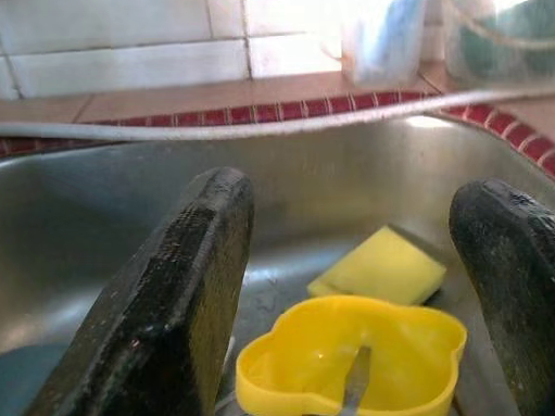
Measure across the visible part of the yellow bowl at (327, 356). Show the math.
Physical span ~ 12.6 cm
Opposite edges: (238, 356), (461, 356)
Span in pixels = 461 - 238 = 223 px
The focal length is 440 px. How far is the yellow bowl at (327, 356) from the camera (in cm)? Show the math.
Distance from the camera = focal length * physical span / span in pixels = 440 * 12.6 / 223 = 24.9 cm
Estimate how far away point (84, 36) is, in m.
0.35
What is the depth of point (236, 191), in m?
0.09
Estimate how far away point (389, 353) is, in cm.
27.9
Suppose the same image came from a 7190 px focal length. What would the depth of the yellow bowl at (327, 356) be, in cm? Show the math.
Distance from the camera = focal length * physical span / span in pixels = 7190 * 12.6 / 223 = 406.3 cm
